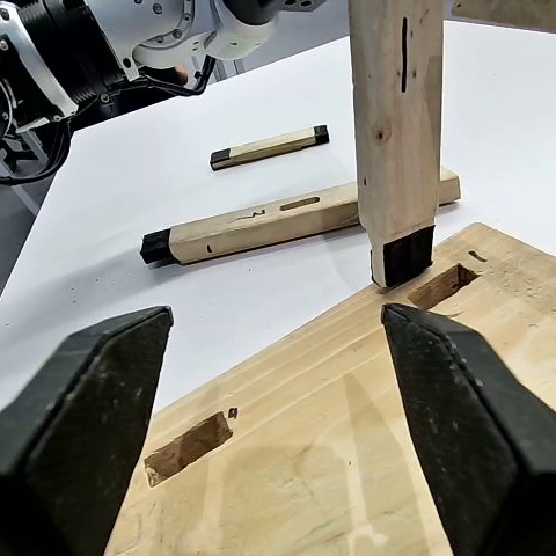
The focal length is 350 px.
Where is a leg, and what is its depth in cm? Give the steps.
Location: (394, 104)
Endpoints: (356, 143), (439, 143)
Size in the image = 439 - 356 = 83 px
Real size ~ 3.6 cm
Distance = focal length * real size / size in the image = 350 * 3.6 / 83 = 15.2 cm
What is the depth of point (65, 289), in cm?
32.6
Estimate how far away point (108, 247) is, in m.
0.36
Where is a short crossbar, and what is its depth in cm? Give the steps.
Location: (270, 146)
Endpoints: (210, 163), (327, 133)
Size in the image = sqrt((327 - 210)**2 + (163 - 133)**2) = 121 px
Real size ~ 14.2 cm
Distance = focal length * real size / size in the image = 350 * 14.2 / 121 = 41.1 cm
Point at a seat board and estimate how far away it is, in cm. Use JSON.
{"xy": [348, 439], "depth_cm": 13.6}
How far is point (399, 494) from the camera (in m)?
0.12
